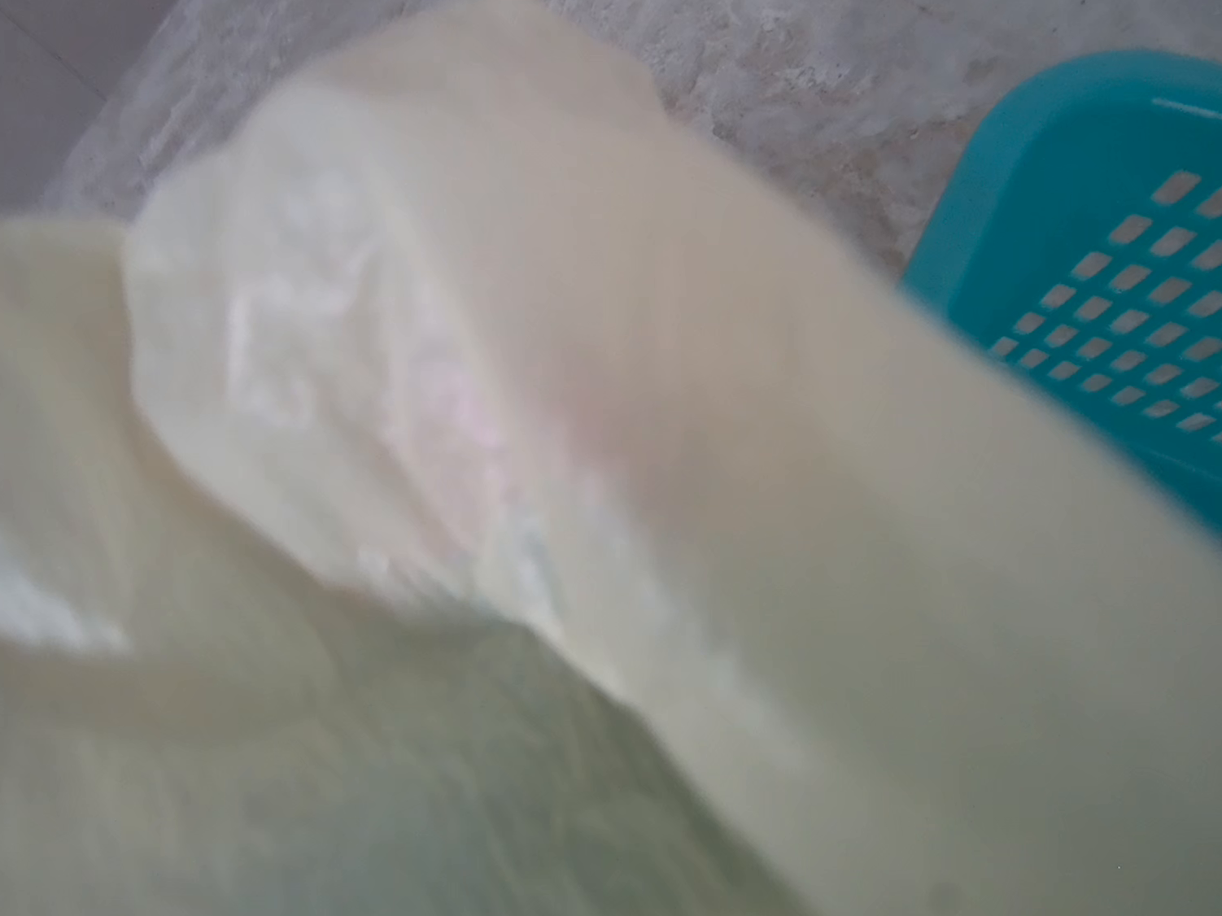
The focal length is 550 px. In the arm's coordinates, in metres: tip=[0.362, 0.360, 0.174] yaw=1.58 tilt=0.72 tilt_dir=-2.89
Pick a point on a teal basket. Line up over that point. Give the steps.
Teal basket: pixel (1138, 248)
Where the gripper would land: (630, 675)
Gap right in the image ≈ 0.153 m
Gap up in the image ≈ 0.122 m
Image right, in the arm's axes = (cos(yaw), sin(yaw)) = (cos(1.58), sin(1.58)) = (-0.009, 1.000)
Image up, in the arm's axes = (-sin(yaw), cos(yaw)) = (-1.000, -0.009)
Move = gap right × image right + gap up × image up = 0.153 × (-0.009, 1.000) + 0.122 × (-1.000, -0.009) = (-0.123, 0.152) m
Goal = tip + move = (0.362, 0.360) + (-0.123, 0.152) = (0.239, 0.512) m
Length of the move = √((-0.123)² + 0.152²) = 0.196 m
Lined up before moving (within 0.02 m)? 0.196 ≥ 0.02, so no
